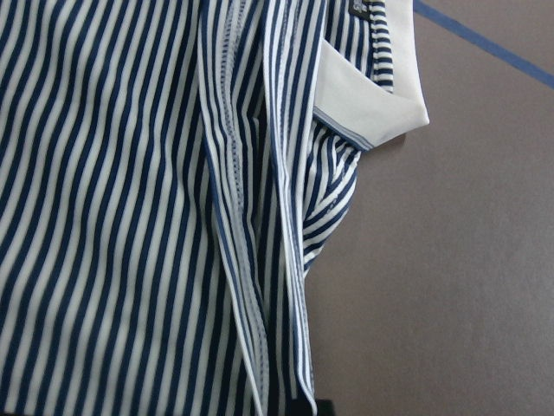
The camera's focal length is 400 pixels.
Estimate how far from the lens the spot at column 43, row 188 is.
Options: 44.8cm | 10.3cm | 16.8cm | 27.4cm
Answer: 16.8cm
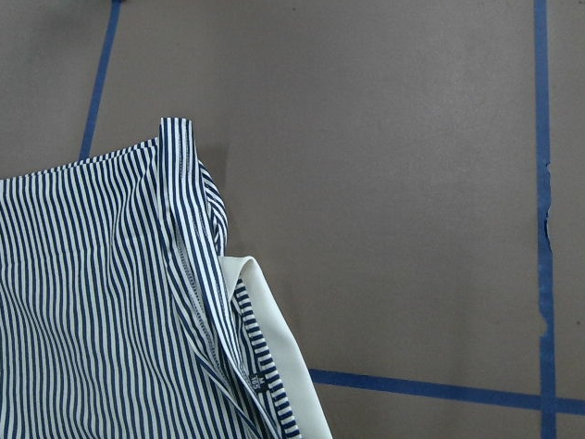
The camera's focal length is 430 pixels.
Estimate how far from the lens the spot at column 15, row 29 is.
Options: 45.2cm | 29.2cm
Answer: 45.2cm
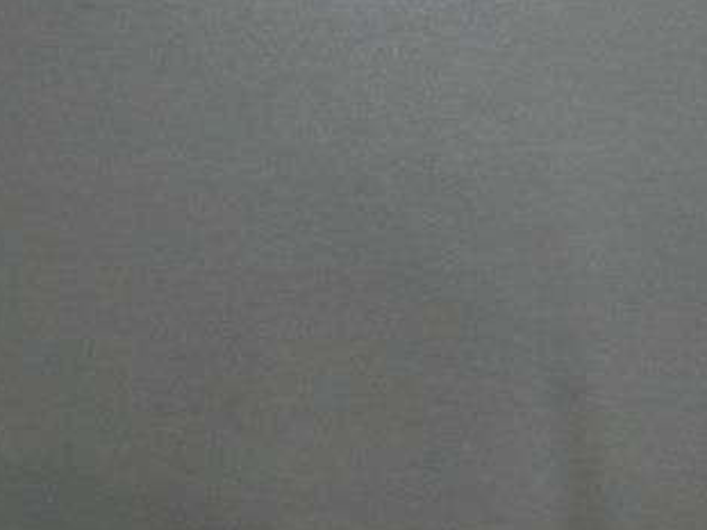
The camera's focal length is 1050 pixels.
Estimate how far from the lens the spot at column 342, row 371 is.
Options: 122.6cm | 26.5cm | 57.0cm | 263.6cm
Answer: 26.5cm
